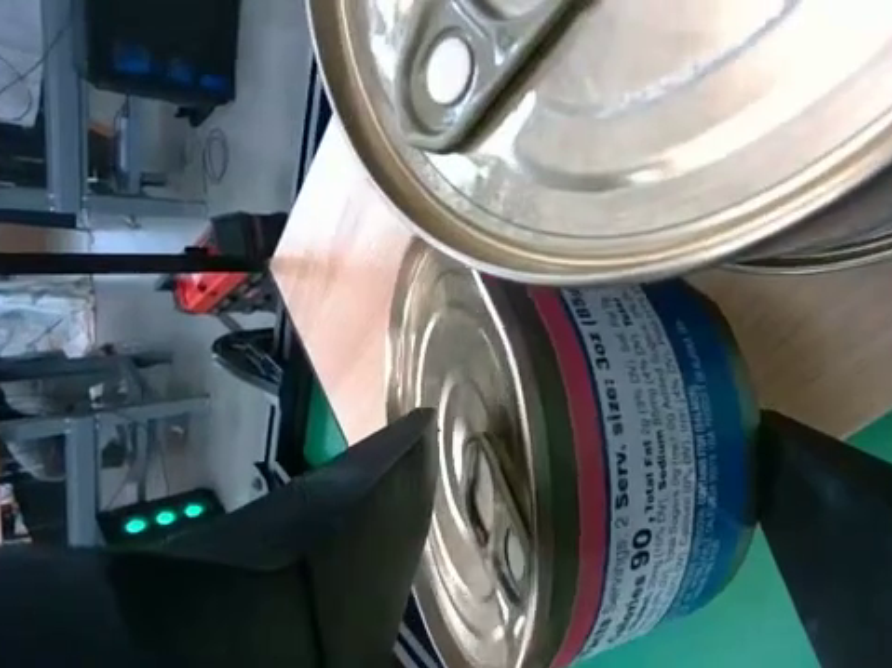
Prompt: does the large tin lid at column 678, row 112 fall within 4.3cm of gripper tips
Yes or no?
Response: No

